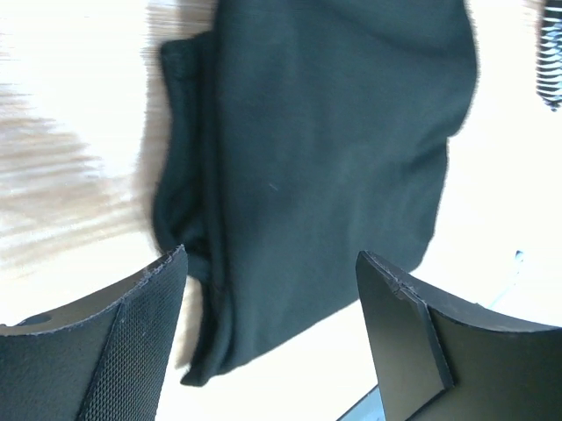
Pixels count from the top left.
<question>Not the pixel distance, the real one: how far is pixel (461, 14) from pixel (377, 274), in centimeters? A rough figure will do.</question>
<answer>20</answer>
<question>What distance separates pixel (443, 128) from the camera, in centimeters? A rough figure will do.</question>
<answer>24</answer>
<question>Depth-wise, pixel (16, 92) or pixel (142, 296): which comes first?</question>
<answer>pixel (142, 296)</answer>
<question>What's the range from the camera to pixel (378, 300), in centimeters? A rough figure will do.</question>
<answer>12</answer>
